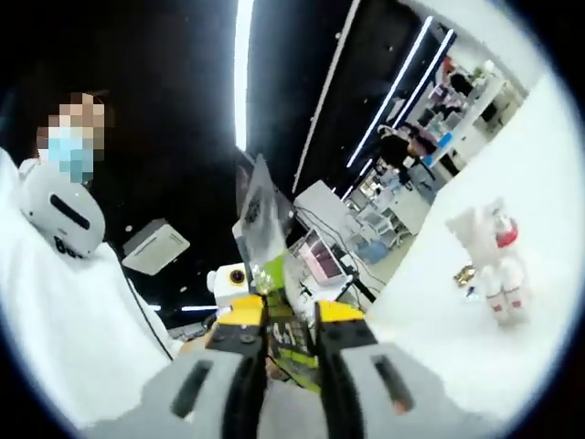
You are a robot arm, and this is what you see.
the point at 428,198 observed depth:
6.8 feet
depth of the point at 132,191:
5.5 feet
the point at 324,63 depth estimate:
6.7 feet
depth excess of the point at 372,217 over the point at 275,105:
3.5 feet
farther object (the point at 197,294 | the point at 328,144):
The point at 197,294
